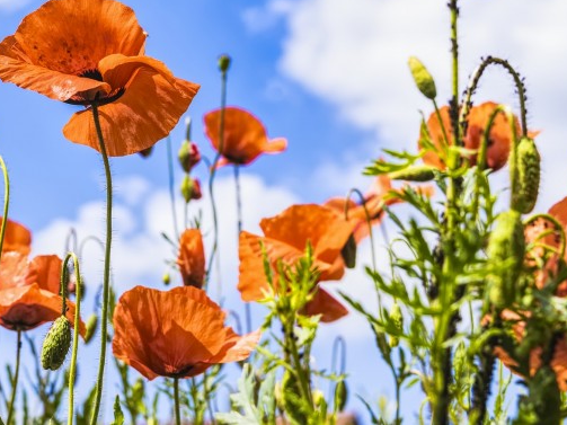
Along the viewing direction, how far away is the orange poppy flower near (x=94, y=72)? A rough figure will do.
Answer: 519 mm.
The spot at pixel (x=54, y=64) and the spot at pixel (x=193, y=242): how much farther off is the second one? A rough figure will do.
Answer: 175 mm.
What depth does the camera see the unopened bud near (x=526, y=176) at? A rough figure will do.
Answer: 369 mm.
